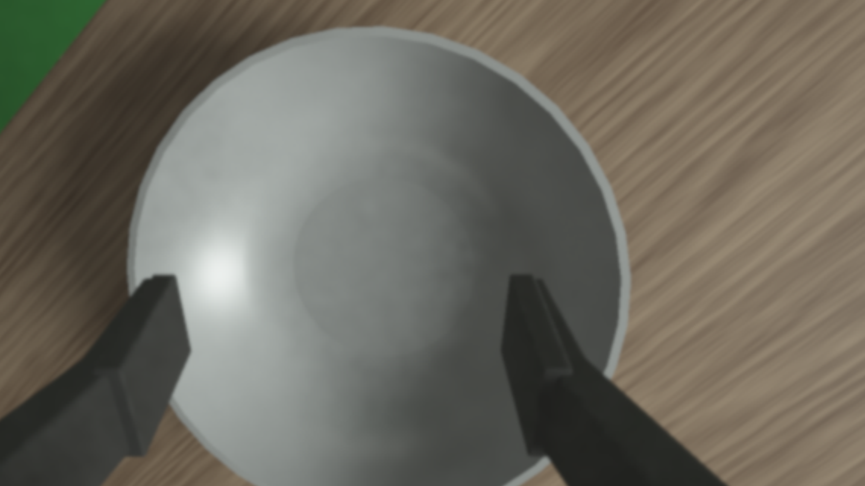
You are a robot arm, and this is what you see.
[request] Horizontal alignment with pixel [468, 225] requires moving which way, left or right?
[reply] Right
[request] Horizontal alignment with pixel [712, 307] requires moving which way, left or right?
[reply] Right
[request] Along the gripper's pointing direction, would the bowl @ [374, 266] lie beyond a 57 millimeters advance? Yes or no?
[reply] Yes
